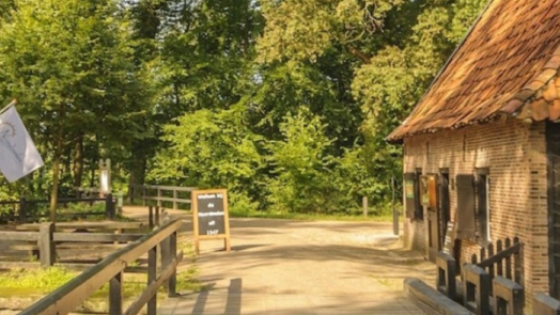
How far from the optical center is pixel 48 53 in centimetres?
2198

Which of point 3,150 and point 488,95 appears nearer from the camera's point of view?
point 488,95

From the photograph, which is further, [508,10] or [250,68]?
[250,68]

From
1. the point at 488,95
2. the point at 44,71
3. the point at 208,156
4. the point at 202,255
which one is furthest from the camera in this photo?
the point at 208,156

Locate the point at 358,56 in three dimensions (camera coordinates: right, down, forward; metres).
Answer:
(3.04, -3.92, 32.10)

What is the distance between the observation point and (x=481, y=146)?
12501 millimetres

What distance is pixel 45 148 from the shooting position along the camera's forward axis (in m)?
25.2

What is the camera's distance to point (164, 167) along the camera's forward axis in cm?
3852

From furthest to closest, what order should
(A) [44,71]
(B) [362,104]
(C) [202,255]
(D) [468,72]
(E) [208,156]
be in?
(E) [208,156], (B) [362,104], (A) [44,71], (C) [202,255], (D) [468,72]

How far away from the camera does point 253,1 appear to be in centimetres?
4188

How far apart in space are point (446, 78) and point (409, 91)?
399 inches

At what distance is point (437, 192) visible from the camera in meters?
16.4

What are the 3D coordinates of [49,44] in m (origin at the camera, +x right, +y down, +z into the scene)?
(-5.99, -2.97, 22.08)

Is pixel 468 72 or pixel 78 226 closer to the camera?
pixel 468 72

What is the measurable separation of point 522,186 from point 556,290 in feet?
4.40

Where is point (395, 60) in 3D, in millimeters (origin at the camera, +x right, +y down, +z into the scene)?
(3880, -3250, 27764)

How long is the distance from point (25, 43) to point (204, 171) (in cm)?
1640

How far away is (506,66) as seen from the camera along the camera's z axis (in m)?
11.8

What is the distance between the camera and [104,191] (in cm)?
2841

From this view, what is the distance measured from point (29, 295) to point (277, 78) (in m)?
27.6

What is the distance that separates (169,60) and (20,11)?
15980 millimetres

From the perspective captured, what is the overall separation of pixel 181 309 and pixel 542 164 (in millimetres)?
4933

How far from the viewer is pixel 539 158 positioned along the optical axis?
32.3 ft
